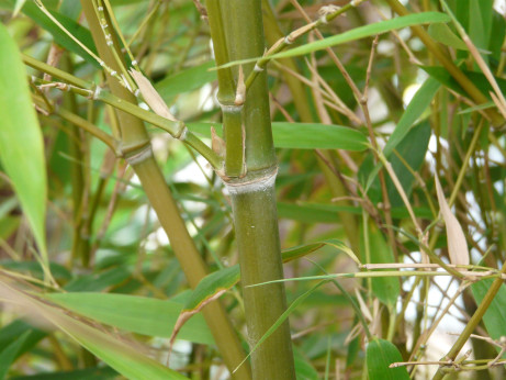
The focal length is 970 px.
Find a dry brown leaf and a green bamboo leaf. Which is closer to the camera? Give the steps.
Dry brown leaf: at (452, 231), depth ≈ 55.1 cm
Green bamboo leaf: at (357, 34), depth ≈ 44.0 cm
Compare the depths: 44.0 < 55.1
Closer: green bamboo leaf
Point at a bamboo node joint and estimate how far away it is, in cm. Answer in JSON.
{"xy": [253, 183], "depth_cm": 53.0}
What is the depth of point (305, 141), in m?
0.63
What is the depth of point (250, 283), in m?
0.54
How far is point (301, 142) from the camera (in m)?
0.63
